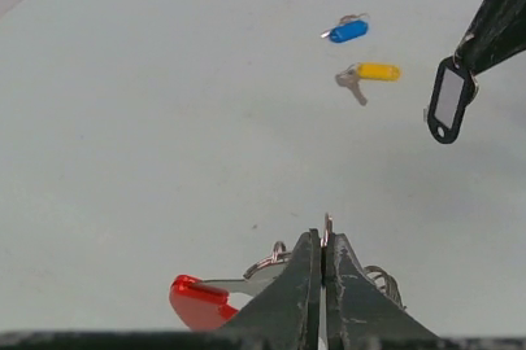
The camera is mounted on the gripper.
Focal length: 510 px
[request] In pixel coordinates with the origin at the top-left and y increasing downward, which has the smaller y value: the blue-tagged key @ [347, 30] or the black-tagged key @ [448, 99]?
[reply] The blue-tagged key.
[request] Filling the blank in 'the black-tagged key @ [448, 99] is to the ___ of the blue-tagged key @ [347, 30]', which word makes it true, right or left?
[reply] Right.
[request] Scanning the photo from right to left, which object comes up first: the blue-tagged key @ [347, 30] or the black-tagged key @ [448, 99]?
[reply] The black-tagged key.
